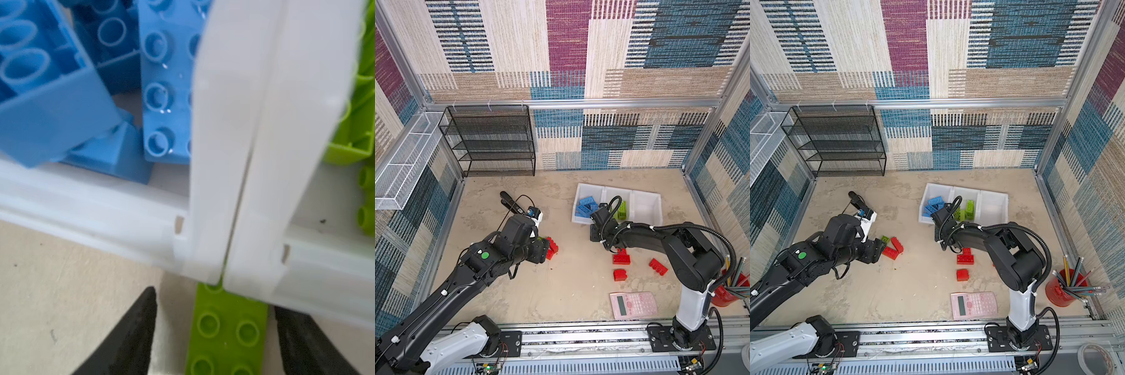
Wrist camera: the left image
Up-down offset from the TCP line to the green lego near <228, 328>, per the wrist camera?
0.1 inches down
